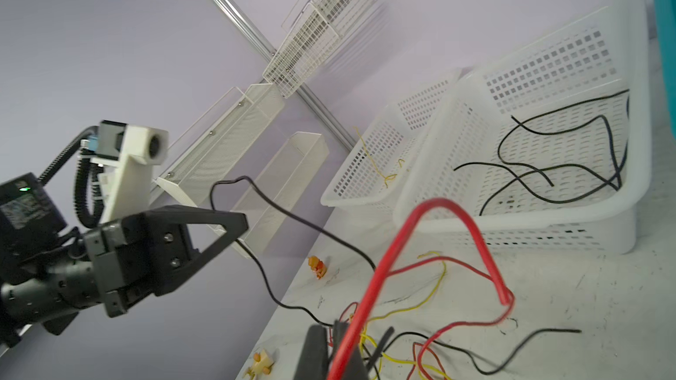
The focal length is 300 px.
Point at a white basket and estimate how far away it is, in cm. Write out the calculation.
Location: (588, 62)
Opposite edges: (429, 122), (650, 127)
Span in the image = √((650 − 429)² + (127 − 122)²) = 221 px
Physical span ≈ 29.7 cm
Depth = focal length × physical span / span in the image = 300 × 29.7 / 221 = 40.3 cm
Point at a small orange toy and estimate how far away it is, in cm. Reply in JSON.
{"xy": [316, 264], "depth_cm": 66.9}
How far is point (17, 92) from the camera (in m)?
0.59
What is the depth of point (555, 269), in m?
0.32
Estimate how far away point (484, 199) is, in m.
0.46
